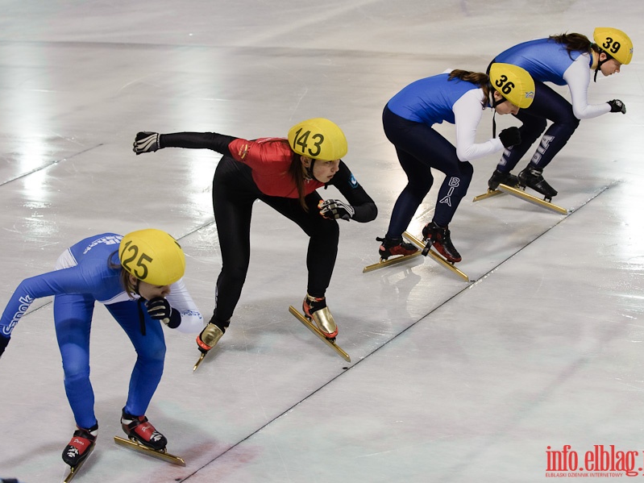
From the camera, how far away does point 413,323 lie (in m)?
11.3

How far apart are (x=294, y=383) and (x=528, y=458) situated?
1.82m

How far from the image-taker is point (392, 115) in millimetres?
12455

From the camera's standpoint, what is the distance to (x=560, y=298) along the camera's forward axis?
11848mm

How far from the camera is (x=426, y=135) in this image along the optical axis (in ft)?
39.8

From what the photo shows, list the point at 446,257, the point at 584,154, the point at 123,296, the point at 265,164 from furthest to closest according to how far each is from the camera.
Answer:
the point at 584,154, the point at 446,257, the point at 265,164, the point at 123,296

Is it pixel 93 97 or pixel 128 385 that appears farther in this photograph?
pixel 93 97

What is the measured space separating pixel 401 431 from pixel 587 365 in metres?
1.58

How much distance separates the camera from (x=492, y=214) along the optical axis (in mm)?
14817

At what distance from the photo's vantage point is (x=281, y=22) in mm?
29623

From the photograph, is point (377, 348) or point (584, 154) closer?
point (377, 348)

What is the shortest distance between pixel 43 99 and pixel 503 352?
41.8 feet

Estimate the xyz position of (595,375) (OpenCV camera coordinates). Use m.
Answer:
(1.49, 0.73, 10.01)

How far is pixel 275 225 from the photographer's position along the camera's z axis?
47.7ft

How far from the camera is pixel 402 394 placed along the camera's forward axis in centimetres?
977

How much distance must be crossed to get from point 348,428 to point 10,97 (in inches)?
560

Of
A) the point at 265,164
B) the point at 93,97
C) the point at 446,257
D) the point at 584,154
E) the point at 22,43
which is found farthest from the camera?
the point at 22,43

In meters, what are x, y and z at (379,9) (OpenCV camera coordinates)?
(0.95, -3.84, 30.35)

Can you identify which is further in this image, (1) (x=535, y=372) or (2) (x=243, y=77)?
(2) (x=243, y=77)

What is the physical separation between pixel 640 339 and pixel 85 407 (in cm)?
386

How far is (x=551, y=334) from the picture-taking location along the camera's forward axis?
11.0m

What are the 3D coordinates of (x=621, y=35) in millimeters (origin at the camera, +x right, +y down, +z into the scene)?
(2286, -1578, 14014)

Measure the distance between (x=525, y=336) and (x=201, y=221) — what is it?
4.47 meters
